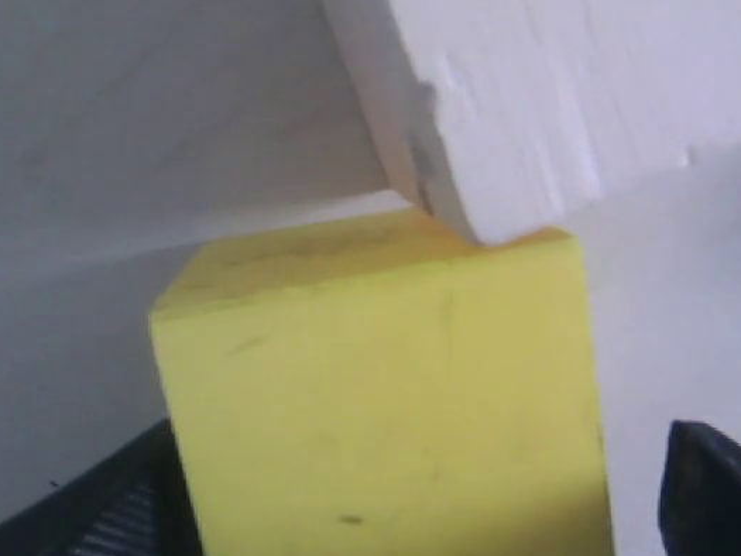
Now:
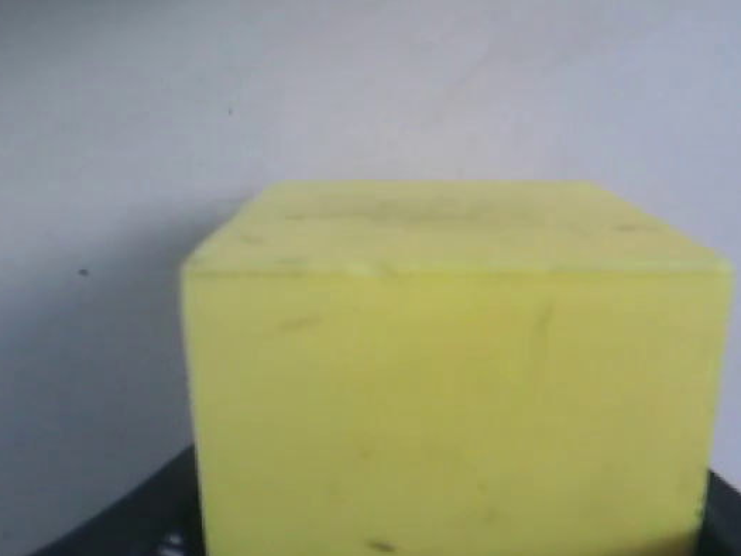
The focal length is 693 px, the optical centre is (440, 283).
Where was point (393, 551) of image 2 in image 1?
moved
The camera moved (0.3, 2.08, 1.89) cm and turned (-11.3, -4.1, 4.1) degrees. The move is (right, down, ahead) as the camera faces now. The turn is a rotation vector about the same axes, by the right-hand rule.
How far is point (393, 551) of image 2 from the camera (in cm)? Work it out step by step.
Match in image 1: it moved, so can't triangulate
Depth ≈ 7.5 cm
